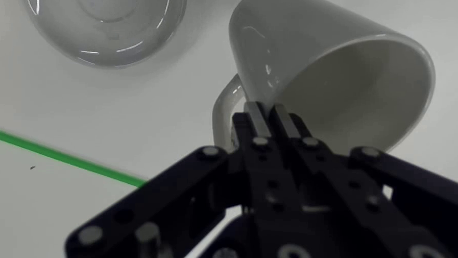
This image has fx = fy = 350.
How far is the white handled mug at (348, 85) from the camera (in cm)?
17.7
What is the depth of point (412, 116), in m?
0.183
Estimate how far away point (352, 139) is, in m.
0.205
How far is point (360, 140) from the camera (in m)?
0.202
